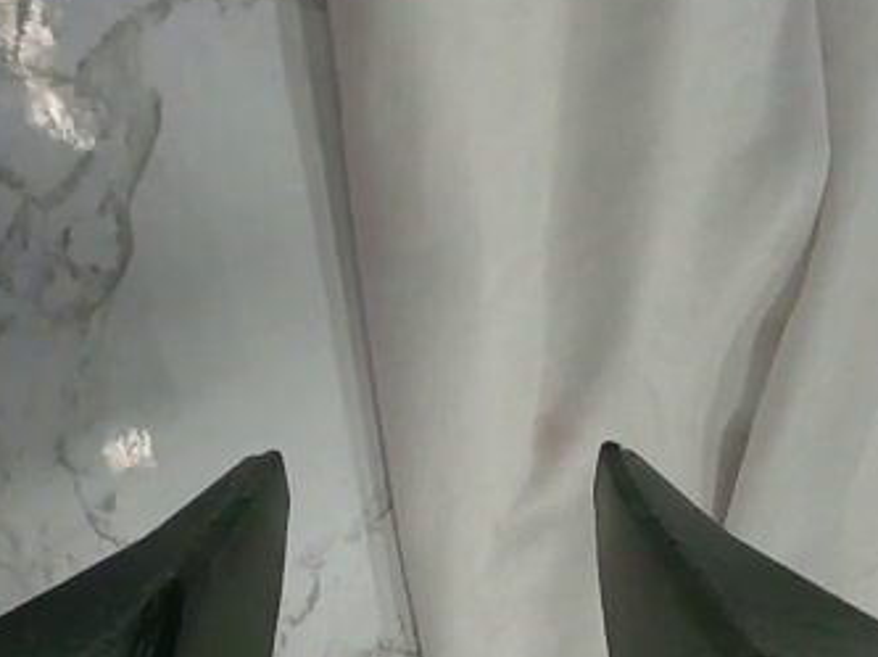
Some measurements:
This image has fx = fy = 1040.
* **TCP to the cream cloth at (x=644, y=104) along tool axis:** 3.4 inches.
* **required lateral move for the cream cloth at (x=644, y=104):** Right.
